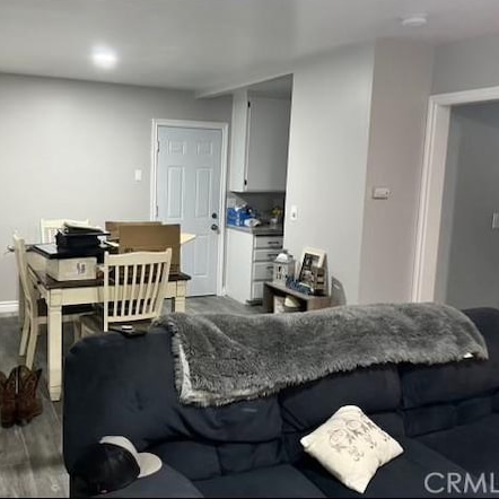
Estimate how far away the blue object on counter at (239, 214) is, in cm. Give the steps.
Edges: (226, 216), (254, 216)
Physical span: about 32.0 cm
Span in pixels = 254 - 226 = 28 px
Focal length: about 520 px
Distance = focal length * physical span / span in pixels = 520 * 32.0 / 28 = 594.3 cm
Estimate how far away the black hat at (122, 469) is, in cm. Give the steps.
Edges: (73, 495), (156, 455)
Physical span: about 26.3 cm
Span in pixels = sqrt((156 - 73)^2 + (495 - 455)^2) = 92 px
Distance = focal length * physical span / span in pixels = 520 * 26.3 / 92 = 148.7 cm
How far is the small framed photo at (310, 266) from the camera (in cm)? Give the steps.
Edges: (311, 248), (311, 283)
Physical span: about 26.4 cm
Span in pixels = 283 - 248 = 35 px
Distance = focal length * physical span / span in pixels = 520 * 26.4 / 35 = 392.2 cm
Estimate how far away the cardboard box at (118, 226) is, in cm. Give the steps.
Edges: (104, 224), (162, 224)
Physical span: about 39.8 cm
Span in pixels = 162 - 104 = 58 px
Distance = focal length * physical span / span in pixels = 520 * 39.8 / 58 = 356.8 cm
